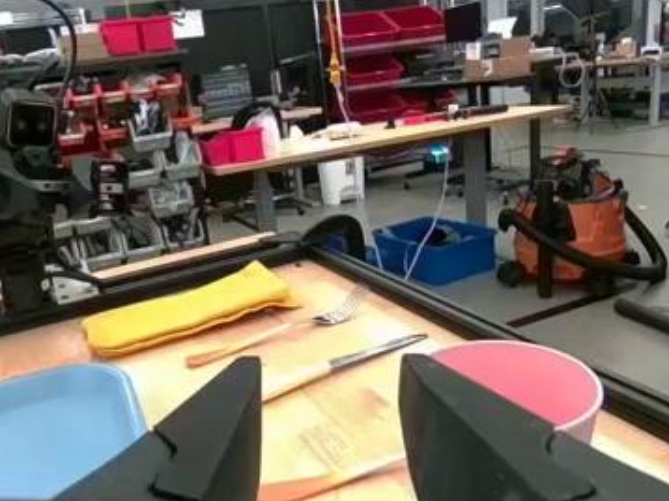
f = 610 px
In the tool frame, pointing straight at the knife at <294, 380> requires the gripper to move down.
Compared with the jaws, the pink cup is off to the right.
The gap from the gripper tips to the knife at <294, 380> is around 15.0 inches.
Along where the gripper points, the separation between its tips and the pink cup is 5.5 inches.
